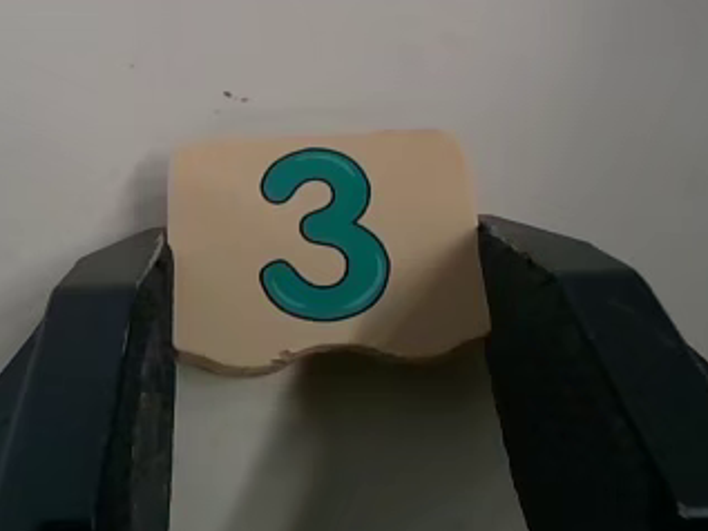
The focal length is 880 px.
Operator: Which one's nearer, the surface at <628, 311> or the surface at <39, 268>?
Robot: The surface at <628, 311>.
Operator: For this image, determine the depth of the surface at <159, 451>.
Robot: 82 millimeters.
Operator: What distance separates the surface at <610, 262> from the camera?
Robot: 85 millimeters.
